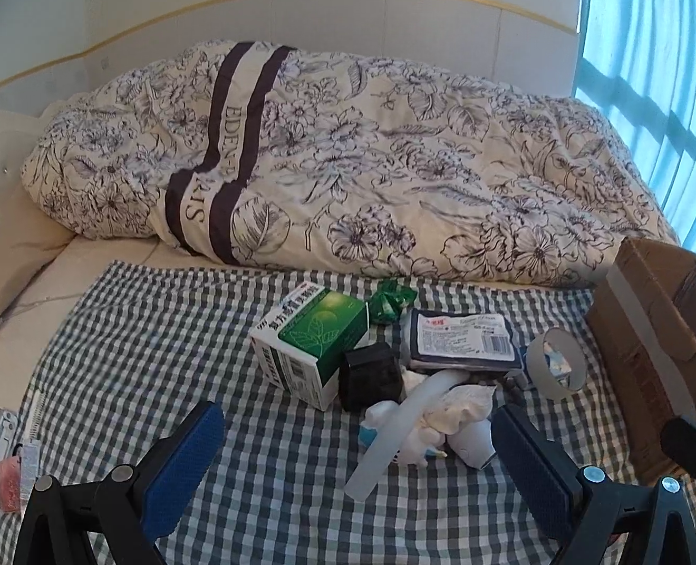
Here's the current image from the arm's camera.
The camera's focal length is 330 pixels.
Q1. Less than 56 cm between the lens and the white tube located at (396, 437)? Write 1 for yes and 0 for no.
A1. 1

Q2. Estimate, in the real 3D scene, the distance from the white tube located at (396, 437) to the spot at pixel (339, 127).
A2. 59.0 cm.

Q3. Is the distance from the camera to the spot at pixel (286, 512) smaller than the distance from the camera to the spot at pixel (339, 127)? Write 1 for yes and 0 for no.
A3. 1

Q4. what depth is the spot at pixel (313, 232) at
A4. 43.9 cm.

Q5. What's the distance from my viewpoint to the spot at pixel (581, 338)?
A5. 37.0 cm.

